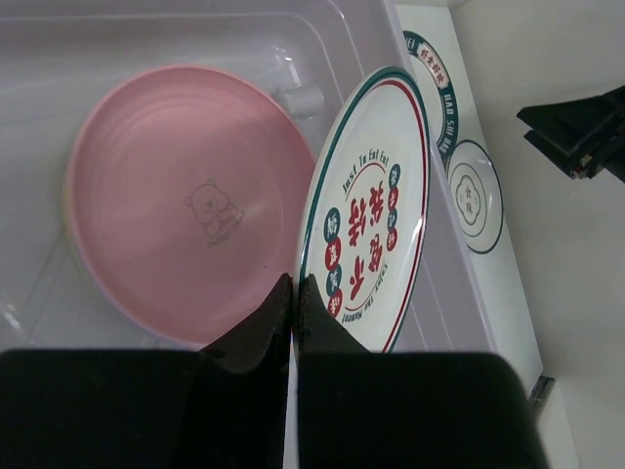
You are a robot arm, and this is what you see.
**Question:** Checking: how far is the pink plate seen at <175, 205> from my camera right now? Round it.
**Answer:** Approx. 27 cm.

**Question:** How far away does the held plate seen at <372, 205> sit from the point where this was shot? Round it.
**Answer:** Approx. 20 cm.

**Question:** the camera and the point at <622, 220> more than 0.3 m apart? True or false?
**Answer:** True.

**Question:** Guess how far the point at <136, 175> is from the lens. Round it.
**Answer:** Approx. 25 cm.

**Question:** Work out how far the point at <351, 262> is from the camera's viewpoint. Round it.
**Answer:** Approx. 19 cm.

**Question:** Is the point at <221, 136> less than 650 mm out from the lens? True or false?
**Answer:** True.

